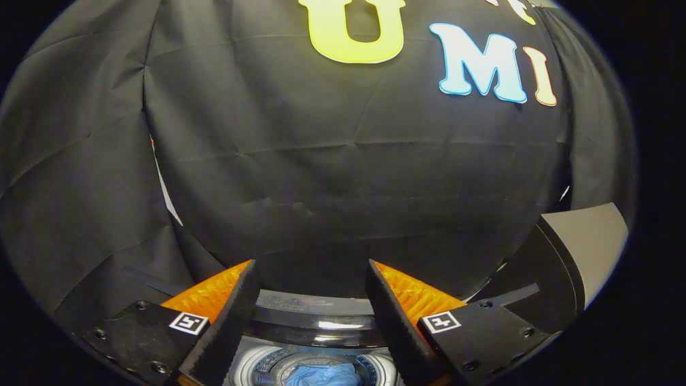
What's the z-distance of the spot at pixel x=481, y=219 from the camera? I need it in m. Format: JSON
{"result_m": 0.755}
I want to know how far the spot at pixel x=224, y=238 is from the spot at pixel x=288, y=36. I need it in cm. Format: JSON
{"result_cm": 74.8}
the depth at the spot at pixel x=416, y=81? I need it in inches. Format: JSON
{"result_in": 21.9}
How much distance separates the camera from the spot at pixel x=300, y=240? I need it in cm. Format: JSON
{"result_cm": 72.9}
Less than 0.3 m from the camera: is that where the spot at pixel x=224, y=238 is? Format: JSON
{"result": false}
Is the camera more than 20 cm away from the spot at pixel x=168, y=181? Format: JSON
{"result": true}
